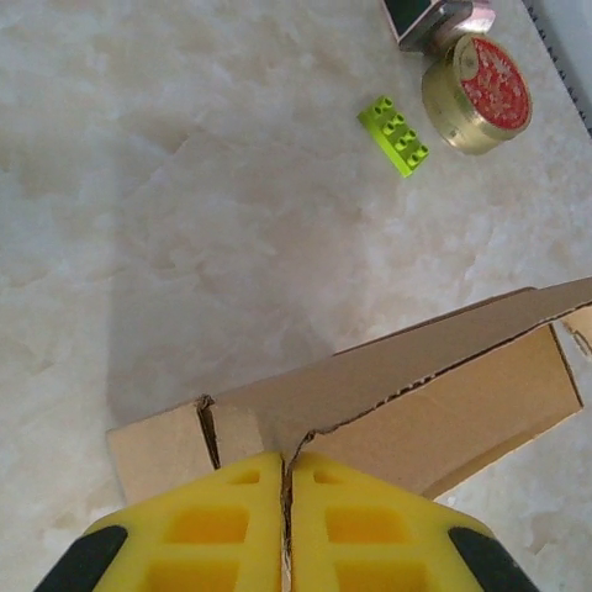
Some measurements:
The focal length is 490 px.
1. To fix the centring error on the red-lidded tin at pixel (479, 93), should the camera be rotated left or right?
right
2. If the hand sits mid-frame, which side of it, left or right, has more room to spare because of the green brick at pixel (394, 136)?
left
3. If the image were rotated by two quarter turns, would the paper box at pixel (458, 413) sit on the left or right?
left
